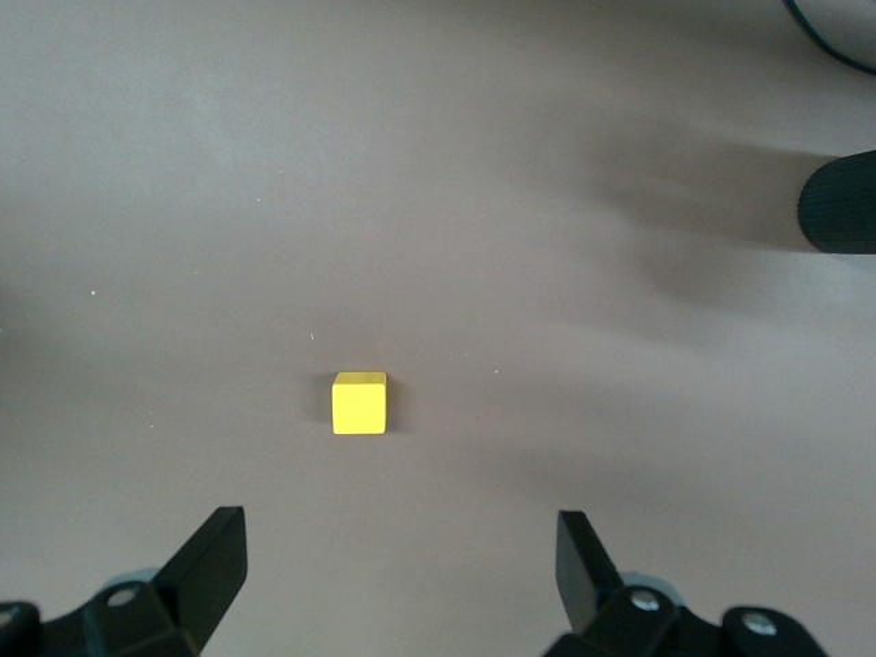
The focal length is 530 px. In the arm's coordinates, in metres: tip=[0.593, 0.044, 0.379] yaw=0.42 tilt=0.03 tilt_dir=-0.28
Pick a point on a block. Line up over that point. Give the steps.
Block: at (360, 403)
Spot straight below the gripper: (419, 339)
Error right in the picture: about -0.056 m
Error up in the picture: about -0.053 m
Picture right, in the arm's axes = (cos(yaw), sin(yaw)) = (cos(0.42), sin(0.42)) = (0.913, 0.408)
Picture up, in the arm's axes = (-sin(yaw), cos(yaw)) = (-0.408, 0.913)
Move = error right * picture right + error up * picture up = -0.056 * (0.913, 0.408) + (-0.053) * (-0.408, 0.913) = (-0.030, -0.071) m
New position = tip + move = (0.593, 0.044) + (-0.030, -0.071) = (0.563, -0.027) m
Distance to move = sqrt((-0.030)^2 + (-0.071)^2) = 0.077 m
Lined up before the move (within 0.02 m)? 0.077 >= 0.02, so no
